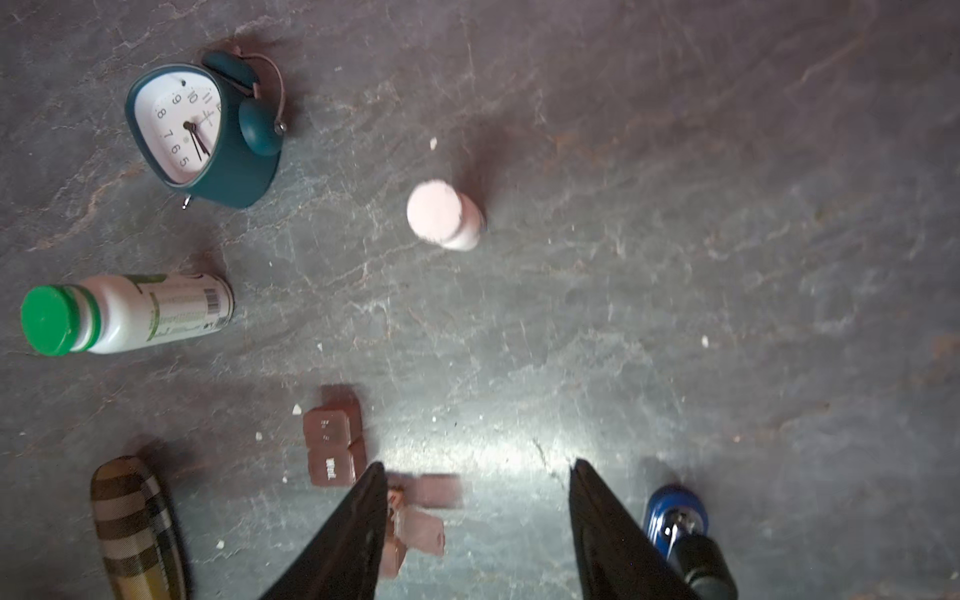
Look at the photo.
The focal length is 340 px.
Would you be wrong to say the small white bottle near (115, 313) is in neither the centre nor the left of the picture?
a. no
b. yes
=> b
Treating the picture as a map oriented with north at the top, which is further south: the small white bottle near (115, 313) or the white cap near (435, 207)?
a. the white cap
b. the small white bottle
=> b
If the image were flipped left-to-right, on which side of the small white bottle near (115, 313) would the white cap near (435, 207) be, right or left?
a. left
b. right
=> a
